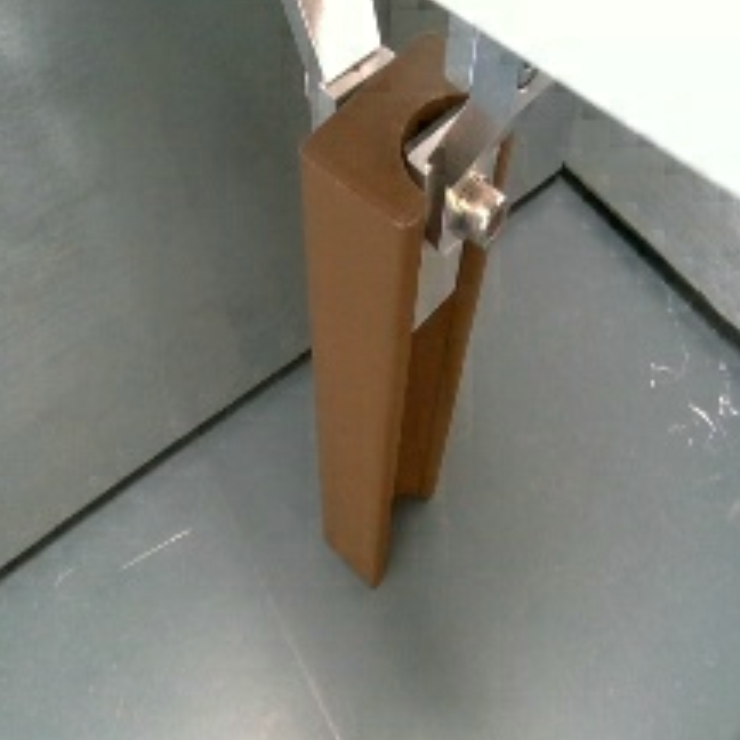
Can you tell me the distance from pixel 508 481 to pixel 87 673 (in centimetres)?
18.6

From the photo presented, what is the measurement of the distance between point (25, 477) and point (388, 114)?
0.18 m

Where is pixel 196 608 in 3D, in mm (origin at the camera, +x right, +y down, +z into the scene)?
(-70, 73, 216)

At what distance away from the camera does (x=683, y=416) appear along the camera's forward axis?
26.8 centimetres

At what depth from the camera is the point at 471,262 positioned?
165 millimetres

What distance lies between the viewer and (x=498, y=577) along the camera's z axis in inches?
8.98

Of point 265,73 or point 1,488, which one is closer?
point 1,488

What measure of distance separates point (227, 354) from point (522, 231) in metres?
0.18

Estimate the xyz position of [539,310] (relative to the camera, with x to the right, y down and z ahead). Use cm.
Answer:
(9.2, -2.4, 29.3)

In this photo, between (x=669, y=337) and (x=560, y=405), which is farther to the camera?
(x=669, y=337)

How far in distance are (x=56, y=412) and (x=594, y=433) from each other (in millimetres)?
241

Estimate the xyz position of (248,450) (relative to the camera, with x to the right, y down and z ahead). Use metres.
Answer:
(-0.057, 0.028, 0.248)

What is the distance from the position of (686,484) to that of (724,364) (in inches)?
2.54

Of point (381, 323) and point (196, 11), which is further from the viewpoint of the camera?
point (196, 11)

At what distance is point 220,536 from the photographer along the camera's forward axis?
0.753 ft

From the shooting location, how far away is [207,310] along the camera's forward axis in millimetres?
239

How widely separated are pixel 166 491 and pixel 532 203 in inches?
9.51

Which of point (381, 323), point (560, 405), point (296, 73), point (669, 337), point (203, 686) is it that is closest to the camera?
point (381, 323)

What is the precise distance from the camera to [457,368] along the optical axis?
0.646 ft

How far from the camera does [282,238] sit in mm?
252

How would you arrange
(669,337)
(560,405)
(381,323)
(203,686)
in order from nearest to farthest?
(381,323) < (203,686) < (560,405) < (669,337)

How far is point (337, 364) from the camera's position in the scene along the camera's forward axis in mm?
162

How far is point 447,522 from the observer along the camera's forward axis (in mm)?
238
